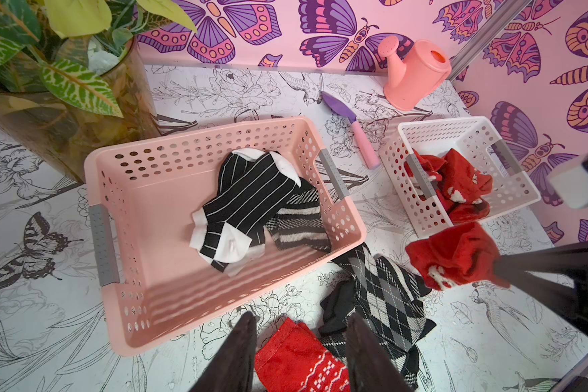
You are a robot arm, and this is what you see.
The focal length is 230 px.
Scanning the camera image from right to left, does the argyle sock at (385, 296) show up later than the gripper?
No
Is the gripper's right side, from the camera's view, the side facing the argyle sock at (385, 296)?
Yes
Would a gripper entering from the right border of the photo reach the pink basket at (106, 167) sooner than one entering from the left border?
No
